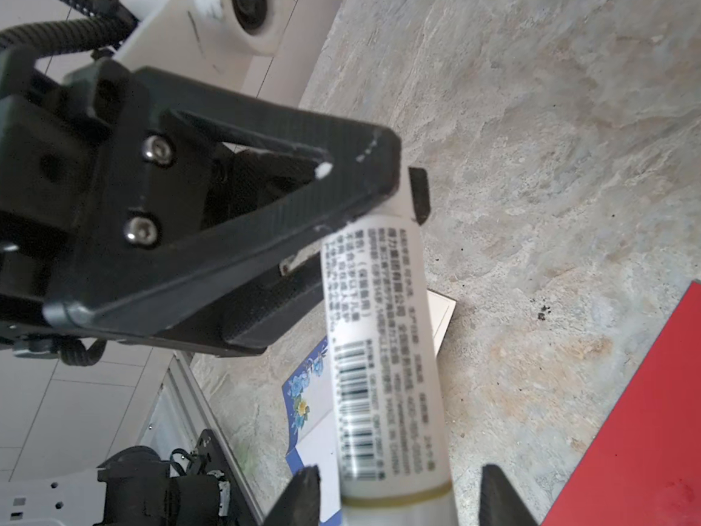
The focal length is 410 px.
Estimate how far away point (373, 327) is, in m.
0.083
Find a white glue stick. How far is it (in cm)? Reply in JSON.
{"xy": [399, 515], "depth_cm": 7.6}
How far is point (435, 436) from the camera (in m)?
0.082
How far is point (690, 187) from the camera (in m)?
0.264
